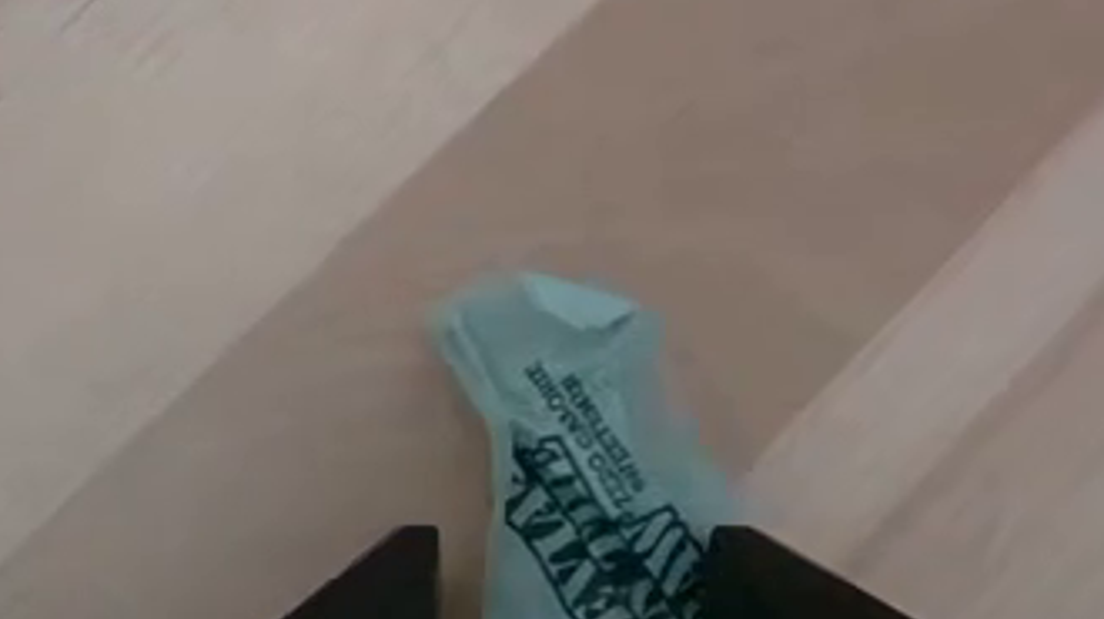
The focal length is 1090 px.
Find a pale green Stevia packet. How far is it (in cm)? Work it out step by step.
Location: (597, 530)
Edges: (484, 612), (699, 579)
Size in the image = √((699 − 484)² + (612 − 579)²) = 218 px
True size ≈ 2.0 cm
Distance = focal length × true size / size in the image = 1090 × 2.0 / 218 = 10.0 cm
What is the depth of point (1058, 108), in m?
0.111
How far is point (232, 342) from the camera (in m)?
0.106
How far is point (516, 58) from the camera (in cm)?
11.0
